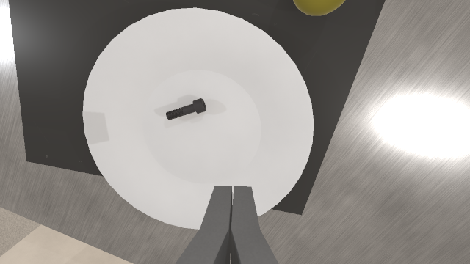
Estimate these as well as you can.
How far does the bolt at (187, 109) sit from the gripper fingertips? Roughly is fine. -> 97 mm.
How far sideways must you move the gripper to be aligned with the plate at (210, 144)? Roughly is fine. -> Left by 26 mm.
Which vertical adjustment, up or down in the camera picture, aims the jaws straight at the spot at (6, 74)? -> Up.
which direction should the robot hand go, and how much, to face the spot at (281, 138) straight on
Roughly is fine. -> Right by 42 mm, up by 9 mm.
